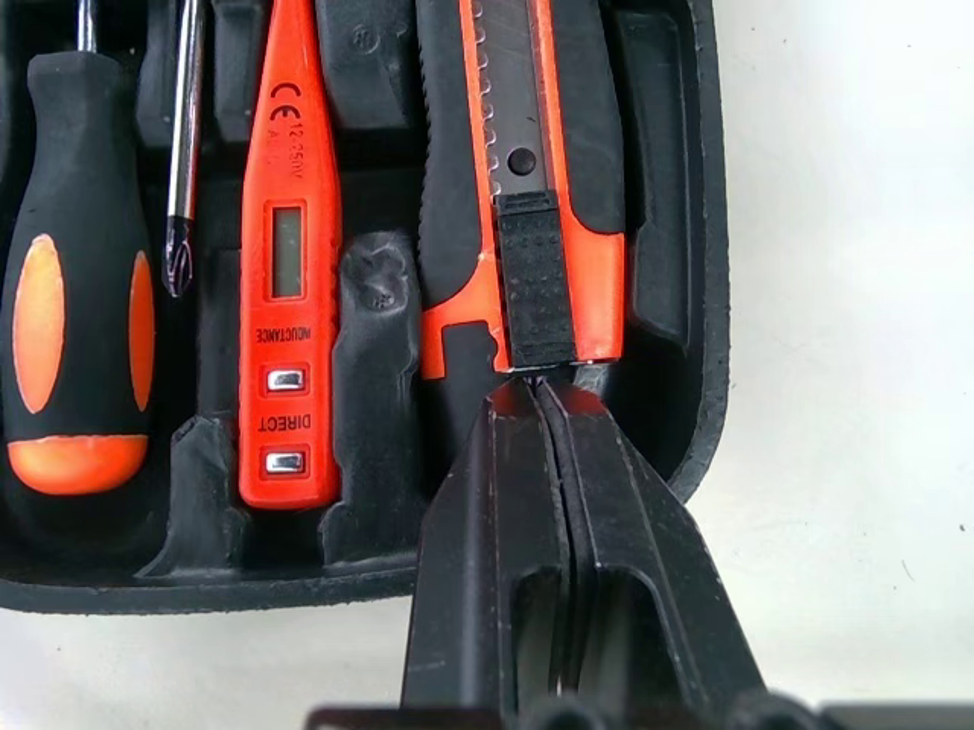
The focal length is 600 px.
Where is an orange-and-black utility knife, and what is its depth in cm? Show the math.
Pixel: (522, 247)
Edge pixels: (420, 229), (622, 226)
Apparent size = √((622 − 420)² + (229 − 226)²) = 202 px
Actual size ≈ 3.6 cm
Depth = focal length × actual size ÷ apparent size = 600 × 3.6 ÷ 202 = 10.7 cm
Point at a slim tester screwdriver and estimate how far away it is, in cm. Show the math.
Pixel: (292, 213)
Edge pixels: (242, 254), (337, 255)
Apparent size = √((337 − 242)² + (255 − 254)²) = 95 px
Actual size ≈ 1.7 cm
Depth = focal length × actual size ÷ apparent size = 600 × 1.7 ÷ 95 = 10.7 cm
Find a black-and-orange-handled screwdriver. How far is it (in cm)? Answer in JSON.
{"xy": [76, 318], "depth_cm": 10.5}
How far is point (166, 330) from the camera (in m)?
0.117
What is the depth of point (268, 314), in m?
0.107
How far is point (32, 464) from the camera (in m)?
0.104
